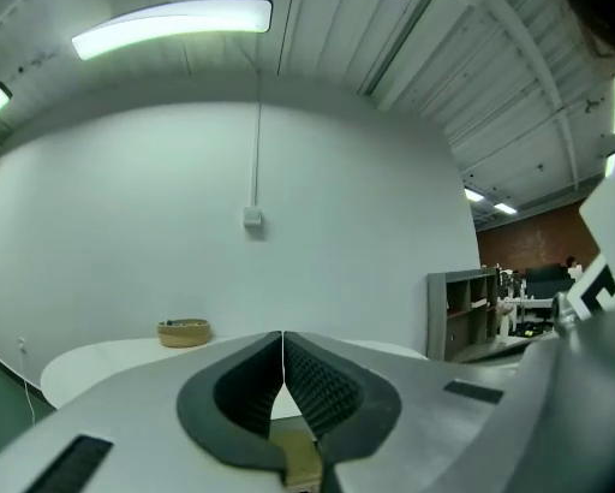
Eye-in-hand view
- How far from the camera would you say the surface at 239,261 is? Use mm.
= 805
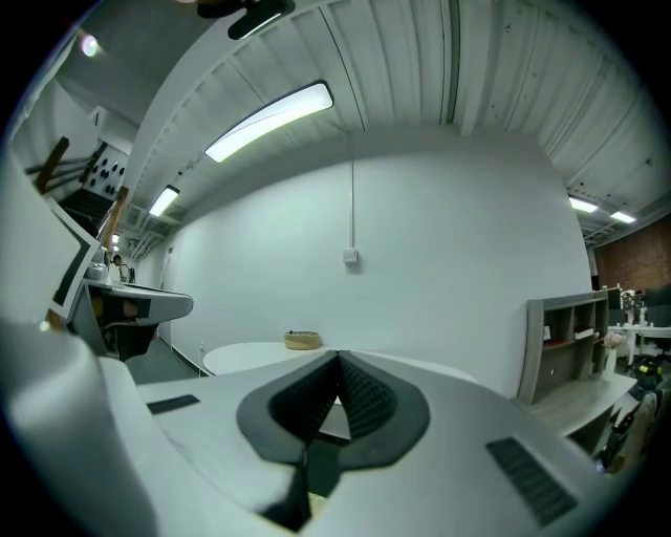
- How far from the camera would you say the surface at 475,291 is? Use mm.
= 727
